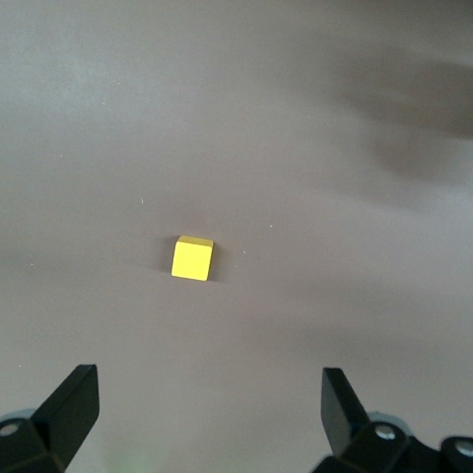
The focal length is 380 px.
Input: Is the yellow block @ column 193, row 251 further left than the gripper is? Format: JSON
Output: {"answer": true}
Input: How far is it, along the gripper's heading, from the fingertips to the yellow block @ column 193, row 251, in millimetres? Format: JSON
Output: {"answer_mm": 365}
